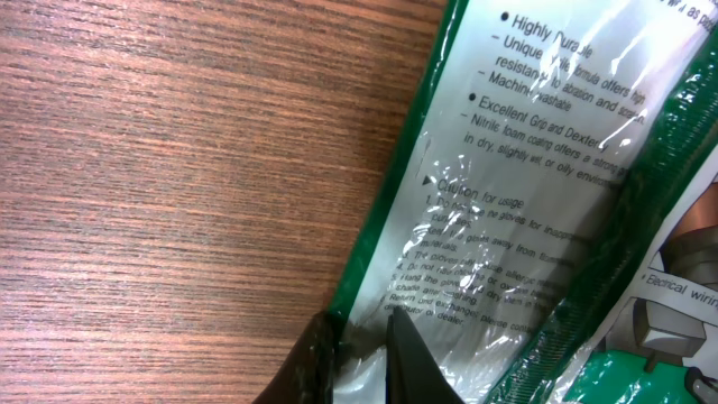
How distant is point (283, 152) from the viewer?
83 millimetres

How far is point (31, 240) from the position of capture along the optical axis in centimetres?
8.0

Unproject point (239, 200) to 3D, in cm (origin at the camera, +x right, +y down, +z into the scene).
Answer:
(-2.8, -0.1, 8.5)

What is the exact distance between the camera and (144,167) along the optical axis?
79mm

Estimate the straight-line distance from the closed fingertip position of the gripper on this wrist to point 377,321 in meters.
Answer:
0.006

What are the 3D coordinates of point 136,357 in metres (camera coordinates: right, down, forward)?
(-0.058, 0.040, 0.094)

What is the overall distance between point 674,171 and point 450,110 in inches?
2.38

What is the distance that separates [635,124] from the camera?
0.09 metres

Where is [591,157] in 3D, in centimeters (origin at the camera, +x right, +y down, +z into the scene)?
(5.6, -1.1, 8.8)

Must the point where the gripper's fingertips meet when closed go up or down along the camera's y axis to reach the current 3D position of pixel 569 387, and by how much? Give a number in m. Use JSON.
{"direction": "down", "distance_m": 0.023}

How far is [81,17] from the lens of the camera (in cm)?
6.9

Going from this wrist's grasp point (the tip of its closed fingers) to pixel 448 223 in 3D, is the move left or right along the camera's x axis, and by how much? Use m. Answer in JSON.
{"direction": "right", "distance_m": 0.022}

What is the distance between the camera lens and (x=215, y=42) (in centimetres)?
7.4

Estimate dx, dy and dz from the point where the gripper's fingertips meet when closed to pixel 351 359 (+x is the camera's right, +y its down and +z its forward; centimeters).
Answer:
(-0.1, 0.8, 0.2)

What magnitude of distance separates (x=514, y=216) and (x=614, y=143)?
3.0 cm

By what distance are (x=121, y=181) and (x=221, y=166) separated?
0.071 ft

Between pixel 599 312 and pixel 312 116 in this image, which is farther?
pixel 599 312

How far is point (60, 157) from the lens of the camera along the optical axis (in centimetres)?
7.6

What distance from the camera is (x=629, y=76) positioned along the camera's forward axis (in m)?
0.08

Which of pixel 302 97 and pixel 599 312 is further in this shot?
pixel 599 312

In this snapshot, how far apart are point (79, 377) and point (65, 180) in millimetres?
53

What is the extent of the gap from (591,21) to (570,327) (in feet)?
0.26

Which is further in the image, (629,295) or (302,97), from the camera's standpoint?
(629,295)

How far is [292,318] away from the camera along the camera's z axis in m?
0.10

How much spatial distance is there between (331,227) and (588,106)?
0.219ft
